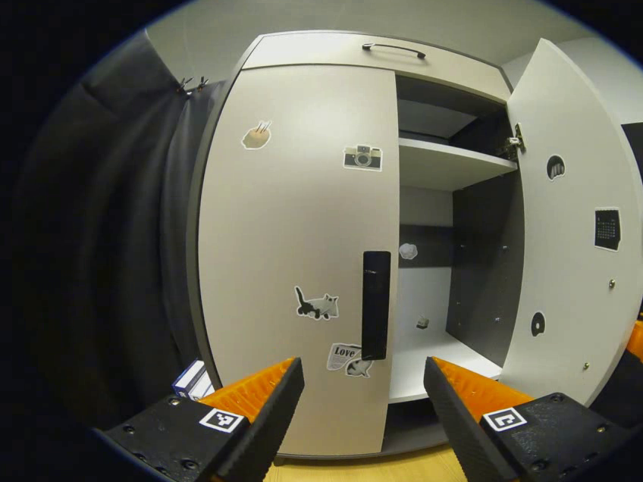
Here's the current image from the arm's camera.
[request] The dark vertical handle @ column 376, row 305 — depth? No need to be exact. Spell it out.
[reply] nine inches
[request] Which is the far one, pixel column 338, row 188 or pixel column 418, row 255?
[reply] pixel column 418, row 255
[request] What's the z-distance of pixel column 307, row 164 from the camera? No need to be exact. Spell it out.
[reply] eleven inches
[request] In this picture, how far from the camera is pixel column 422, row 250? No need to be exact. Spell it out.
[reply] twenty-two inches
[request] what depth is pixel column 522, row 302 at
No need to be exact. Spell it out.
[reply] eleven inches
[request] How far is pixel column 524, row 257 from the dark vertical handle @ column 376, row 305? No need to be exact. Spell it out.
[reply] eleven inches
